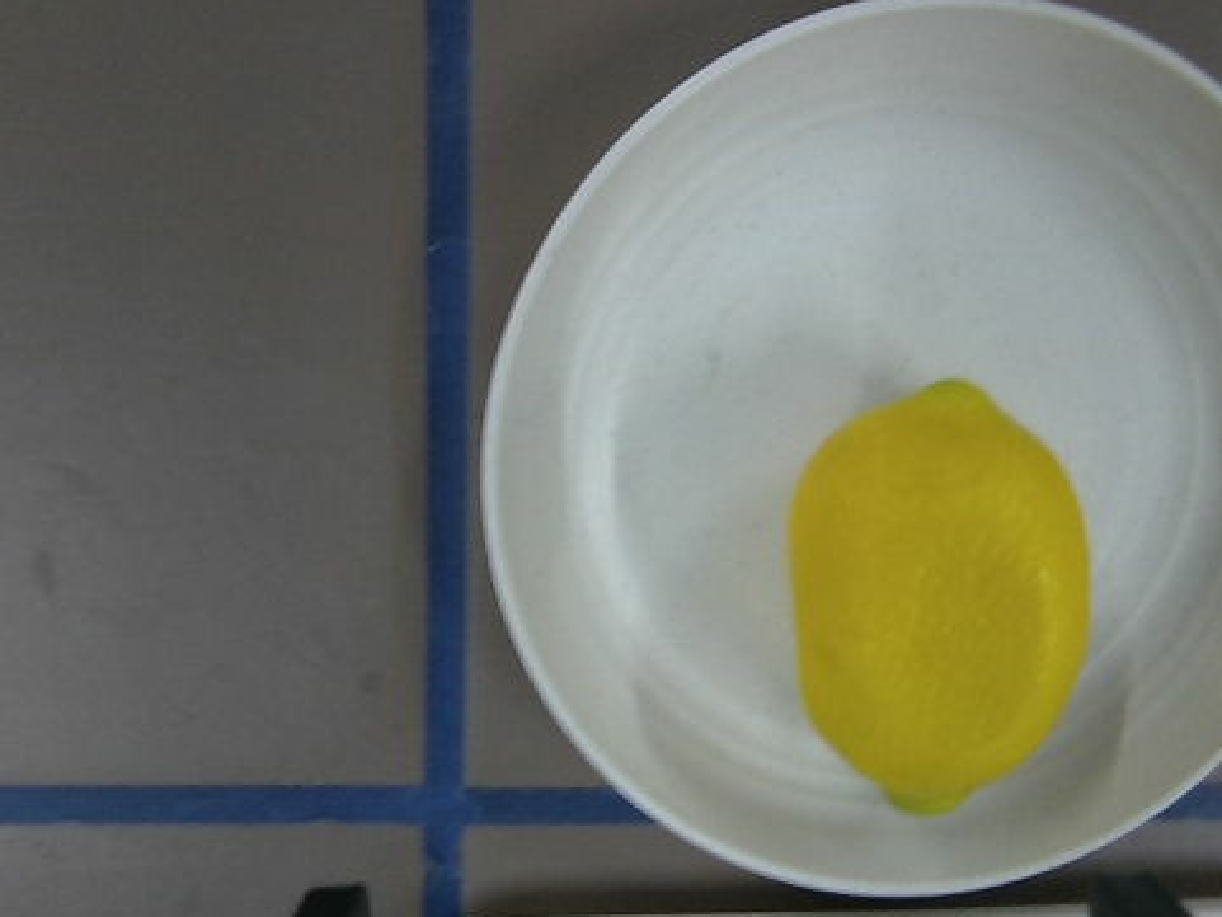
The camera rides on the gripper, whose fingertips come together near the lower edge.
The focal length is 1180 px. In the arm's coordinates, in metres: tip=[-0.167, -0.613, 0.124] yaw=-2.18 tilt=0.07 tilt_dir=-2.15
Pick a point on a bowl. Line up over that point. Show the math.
Bowl: at (910, 189)
Where the gripper would land: (649, 668)
Error right in the picture ~ 0.062 m
Error up in the picture ~ 0.110 m
Picture right, in the arm's axes = (cos(yaw), sin(yaw)) = (cos(-2.18), sin(-2.18)) = (-0.572, -0.820)
Picture up, in the arm's axes = (-sin(yaw), cos(yaw)) = (0.820, -0.572)
Move = error right * picture right + error up * picture up = 0.062 * (-0.572, -0.820) + 0.110 * (0.820, -0.572) = (0.055, -0.114) m
Target = tip + move = (-0.167, -0.613) + (0.055, -0.114) = (-0.112, -0.727) m
Distance to move = sqrt(0.055**2 + (-0.114)**2) = 0.127 m
Lined up before moving (within 0.02 m)? 0.127 >= 0.02, so no
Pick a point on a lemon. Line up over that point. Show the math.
Lemon: at (938, 537)
Where the gripper would land: (649, 668)
Error right in the picture ~ 0.057 m
Error up in the picture ~ 0.036 m
Picture right, in the arm's axes = (cos(yaw), sin(yaw)) = (cos(-2.18), sin(-2.18)) = (-0.572, -0.820)
Picture up, in the arm's axes = (-sin(yaw), cos(yaw)) = (0.820, -0.572)
Move = error right * picture right + error up * picture up = 0.057 * (-0.572, -0.820) + 0.036 * (0.820, -0.572) = (-0.003, -0.067) m
Target = tip + move = (-0.167, -0.613) + (-0.003, -0.067) = (-0.170, -0.680) m
Distance to move = sqrt((-0.003)**2 + (-0.067)**2) = 0.067 m
Lined up before moving (within 0.02 m)? 0.067 >= 0.02, so no
